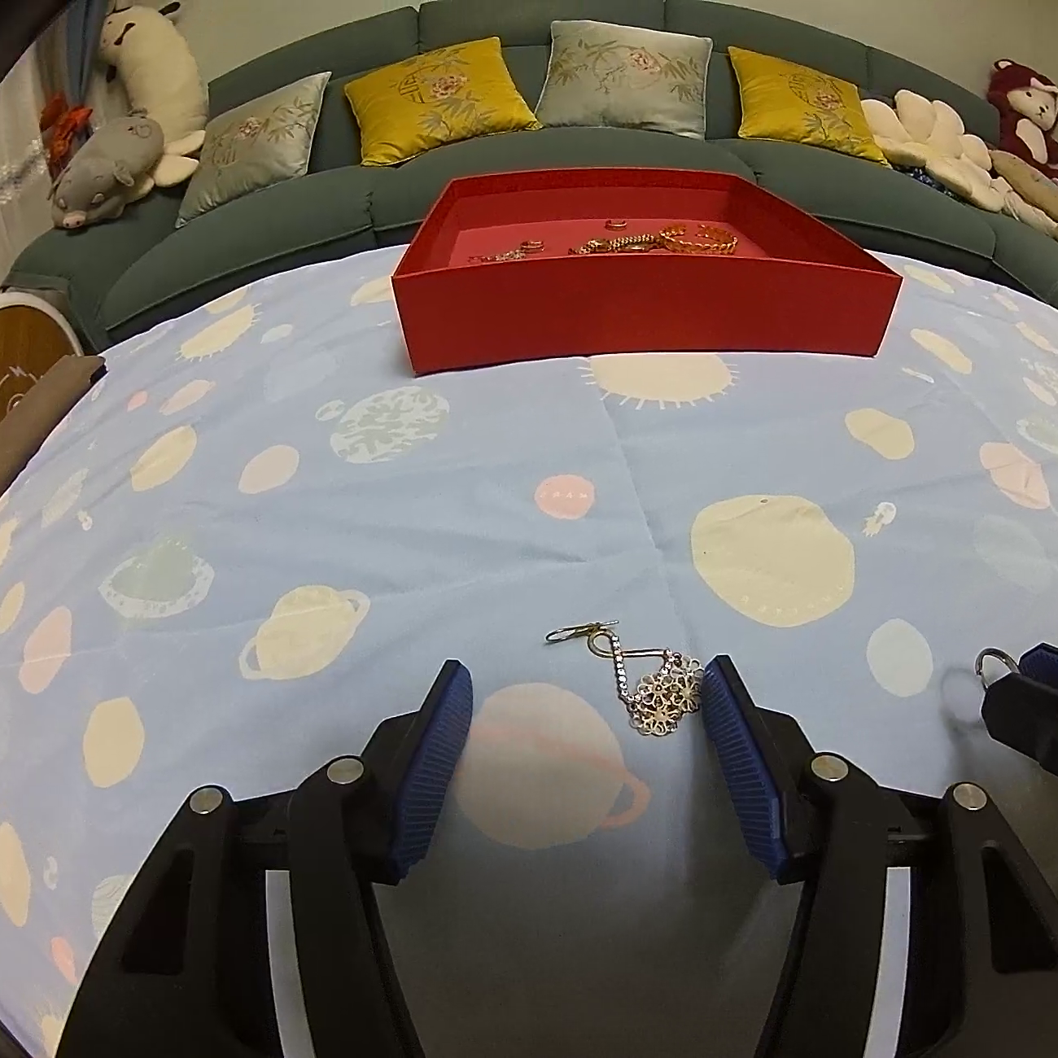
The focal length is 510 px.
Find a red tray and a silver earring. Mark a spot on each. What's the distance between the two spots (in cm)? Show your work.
Red tray: at (797, 288), depth ≈ 19.3 cm
Silver earring: at (666, 692), depth ≈ 12.2 cm
Offset in the image plane ≈ 17.1 cm
Depth offset = 19.3 − 12.2 = 7.1 cm
Straight-line distance = √(offset in the image plane² + depth offset²) = √(17.1² + 7.1²) = 18.5 cm
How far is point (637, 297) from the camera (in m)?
0.194
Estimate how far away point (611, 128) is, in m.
0.839
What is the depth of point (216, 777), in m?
0.100
